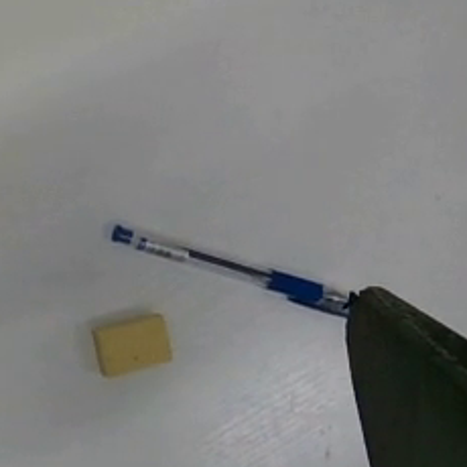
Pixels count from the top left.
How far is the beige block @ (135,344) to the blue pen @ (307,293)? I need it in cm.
I'd say 9.6 cm.
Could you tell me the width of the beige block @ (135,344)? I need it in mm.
Looks like 22 mm.
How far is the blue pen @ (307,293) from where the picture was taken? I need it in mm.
Estimated at 404 mm.
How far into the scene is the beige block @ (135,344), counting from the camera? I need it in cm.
Approximately 36.5 cm.
